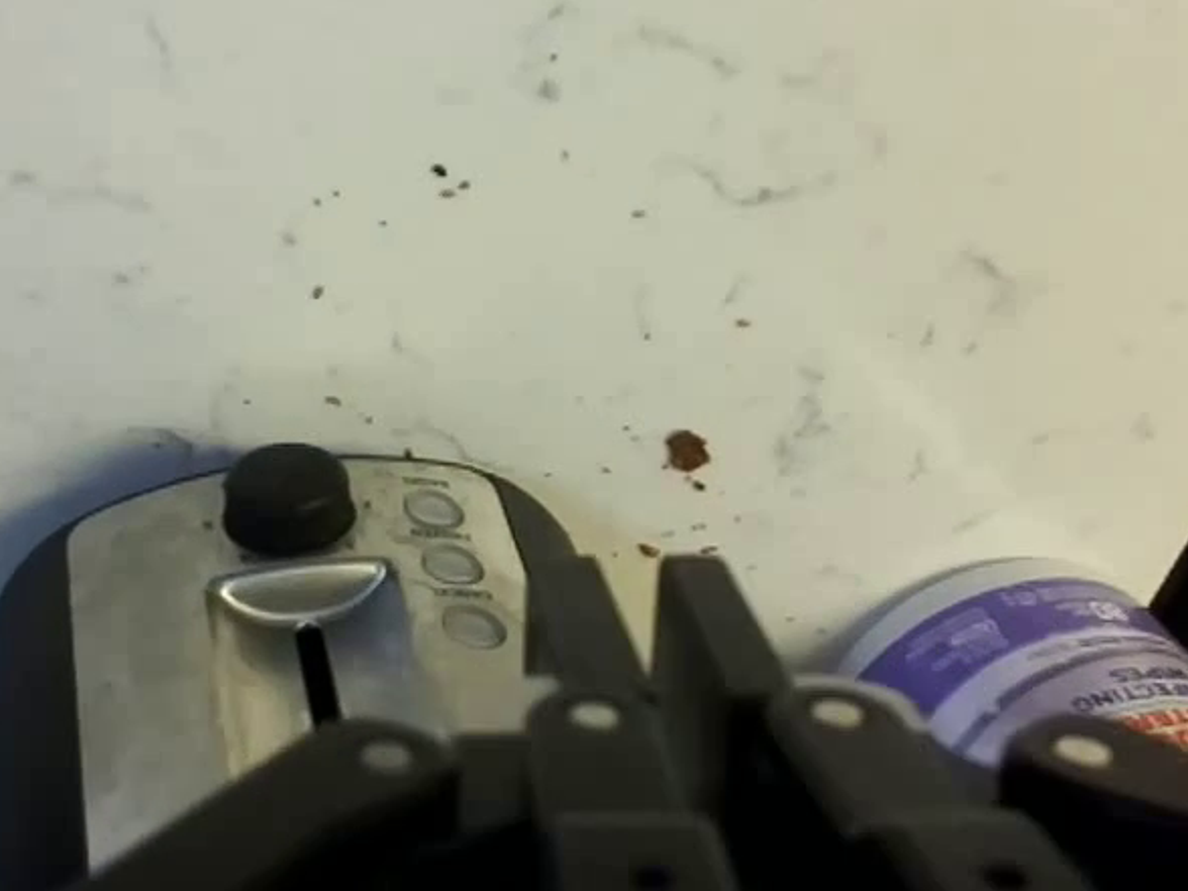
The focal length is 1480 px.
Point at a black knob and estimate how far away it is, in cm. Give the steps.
Position in the image: (293, 512)
Edge pixels: (225, 499), (350, 499)
Apparent span = 350 - 225 = 125 px
Actual span: about 2.7 cm
Depth = focal length * actual span / apparent span = 1480 * 2.7 / 125 = 32.0 cm
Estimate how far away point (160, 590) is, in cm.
31.4
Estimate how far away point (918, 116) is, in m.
0.343
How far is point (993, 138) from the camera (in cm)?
35.0
